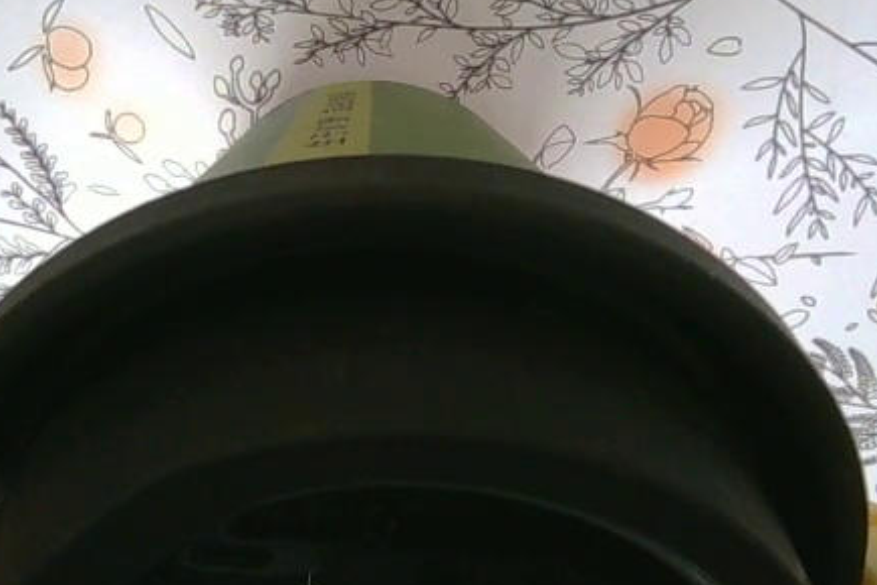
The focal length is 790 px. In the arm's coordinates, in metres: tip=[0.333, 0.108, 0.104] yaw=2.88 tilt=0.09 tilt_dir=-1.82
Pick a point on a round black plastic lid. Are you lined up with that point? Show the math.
Round black plastic lid: pixel (380, 388)
Going straight down, the gripper lands at: (374, 525)
Error right in the image ≈ 0.000 m
Error up in the image ≈ 0.036 m
Image right, in the arm's axes = (cos(yaw), sin(yaw)) = (cos(2.88), sin(2.88)) = (-0.966, 0.259)
Image up, in the arm's axes = (-sin(yaw), cos(yaw)) = (-0.259, -0.966)
Move = error right * image right + error up * image up = 0.000 * (-0.966, 0.259) + 0.036 * (-0.259, -0.966) = (-0.009, -0.035) m
Goal = tip + move = (0.333, 0.108) + (-0.009, -0.035) = (0.324, 0.073) m
Distance to move = sqrt((-0.009)^2 + (-0.035)^2) = 0.036 m
Lined up (within 0.02 m)? 0.036 >= 0.02, so no
